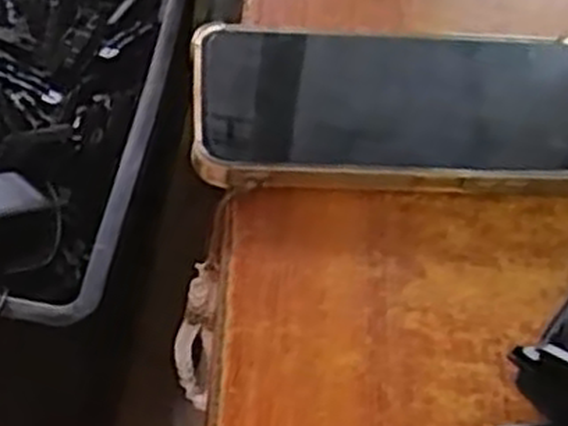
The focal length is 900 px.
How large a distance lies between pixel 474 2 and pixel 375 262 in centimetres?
17.1

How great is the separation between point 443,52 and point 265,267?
13.4cm

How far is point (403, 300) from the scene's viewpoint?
1.069 feet

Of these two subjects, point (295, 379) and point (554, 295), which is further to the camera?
point (554, 295)

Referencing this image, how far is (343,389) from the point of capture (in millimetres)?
300

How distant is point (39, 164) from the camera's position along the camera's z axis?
78.0 centimetres

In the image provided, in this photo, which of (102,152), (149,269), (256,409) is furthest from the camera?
(149,269)

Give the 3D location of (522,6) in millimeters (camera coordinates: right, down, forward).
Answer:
(111, -97, 446)

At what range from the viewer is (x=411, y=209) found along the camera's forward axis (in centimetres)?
35.6

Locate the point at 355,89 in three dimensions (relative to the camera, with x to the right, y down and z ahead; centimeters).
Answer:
(2.8, -4.9, 36.7)

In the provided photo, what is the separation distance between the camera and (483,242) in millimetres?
347

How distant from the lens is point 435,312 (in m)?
0.324

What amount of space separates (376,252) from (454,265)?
0.029m

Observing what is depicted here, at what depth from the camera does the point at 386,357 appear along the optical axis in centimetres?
31.1

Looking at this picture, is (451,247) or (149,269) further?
(149,269)

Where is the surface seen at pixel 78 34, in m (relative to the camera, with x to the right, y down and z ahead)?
(-0.203, -0.176, 0.888)

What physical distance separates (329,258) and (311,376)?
0.162 feet

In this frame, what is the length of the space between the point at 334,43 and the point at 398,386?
0.152m

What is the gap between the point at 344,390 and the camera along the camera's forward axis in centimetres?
29.9

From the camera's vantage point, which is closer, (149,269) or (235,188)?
(235,188)

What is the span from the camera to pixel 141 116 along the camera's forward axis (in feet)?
2.523

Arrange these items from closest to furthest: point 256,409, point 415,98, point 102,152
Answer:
point 256,409 < point 415,98 < point 102,152
